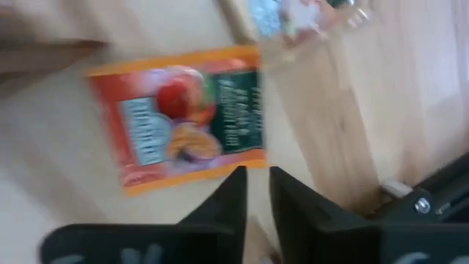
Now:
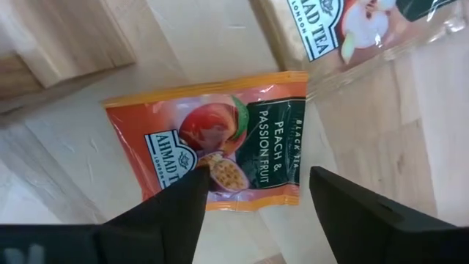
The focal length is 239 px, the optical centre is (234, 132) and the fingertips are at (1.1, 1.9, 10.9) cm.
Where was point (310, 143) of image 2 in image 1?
[270, 110]
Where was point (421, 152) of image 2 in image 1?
[357, 115]
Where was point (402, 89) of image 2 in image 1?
[337, 63]
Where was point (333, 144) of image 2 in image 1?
[288, 111]
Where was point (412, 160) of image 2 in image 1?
[351, 121]
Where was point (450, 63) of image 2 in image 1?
[369, 42]
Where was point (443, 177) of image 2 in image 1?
[375, 134]
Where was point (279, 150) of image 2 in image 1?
[245, 116]
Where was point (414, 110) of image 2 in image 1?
[347, 80]
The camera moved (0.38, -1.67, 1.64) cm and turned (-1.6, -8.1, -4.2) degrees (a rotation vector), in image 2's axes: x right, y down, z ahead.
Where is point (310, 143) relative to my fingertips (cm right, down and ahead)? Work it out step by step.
In image 1: (270, 110)
Lens distortion: small
Corrected for the turn = (270, 110) rotated by (1.6, 8.1, 4.2) degrees = (308, 106)
Disparity in y = 106 - 143 = -37 px
Pixels from centre = 106 - 132 = -26 px
Depth = (focal length × move down - pixels from centre × move ahead) / disparity = (239 × (-1.67) - (-26) × 1.64) / (-37) = (-399.13 - (-42.64)) / (-37) = -356.49 / (-37) = 9.6 cm
Right of the camera = (x - centre x) × depth / focal length = (310 - 234) × 9.6 / 239 = 3.1 cm
Down from the camera = (y - centre y) × depth / focal length = (143 - 132) × 9.6 / 239 = 0.4 cm
Offset = (right, down, depth) - fingertips = (3.1, 0.4, 9.6) - (1.1, 1.9, 10.9) = (2.0, -1.5, -1.3) cm
Between the fingers? maybe
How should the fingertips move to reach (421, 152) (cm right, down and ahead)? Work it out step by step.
In image 1: (357, 115)
Lens distortion: small
Corrected for the turn = (357, 115) rotated by (1.6, 8.1, 4.2) degrees = (405, 118)
Disparity in y = 118 - 152 = -34 px
Pixels from centre = 118 - 132 = -14 px
Depth = (focal length × move down - pixels from centre × move ahead) / disparity = (239 × (-1.67) - (-14) × 1.64) / (-34) = (-399.13 - (-22.96)) / (-34) = -376.17 / (-34) = 11.1 cm
Right of the camera = (x - centre x) × depth / focal length = (421 - 234) × 11.1 / 239 = 8.7 cm
Down from the camera = (y - centre y) × depth / focal length = (152 - 132) × 11.1 / 239 = 0.9 cm
Offset = (right, down, depth) - fingertips = (8.7, 0.9, 11.1) - (1.1, 1.9, 10.9) = (7.6, -1.0, 0.2) cm
Between the fingers? no
